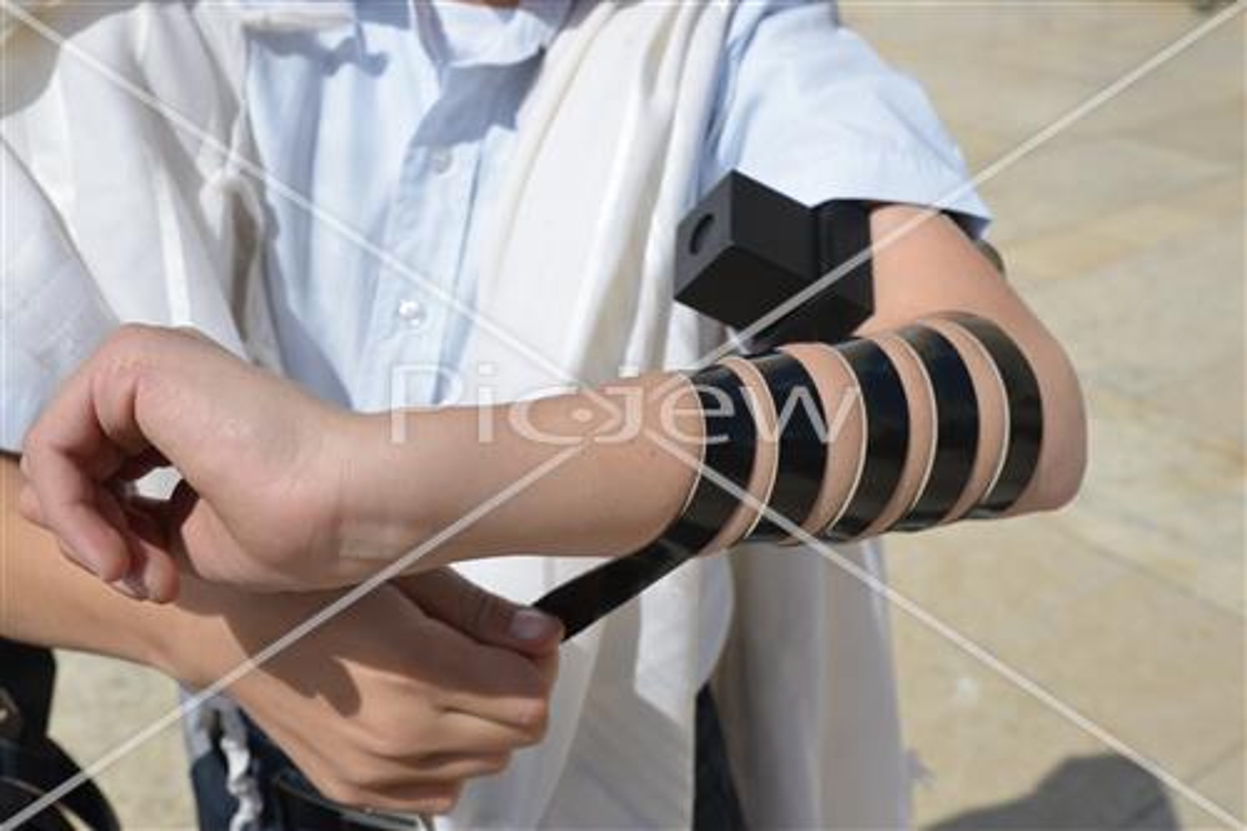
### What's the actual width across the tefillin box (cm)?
5.1cm

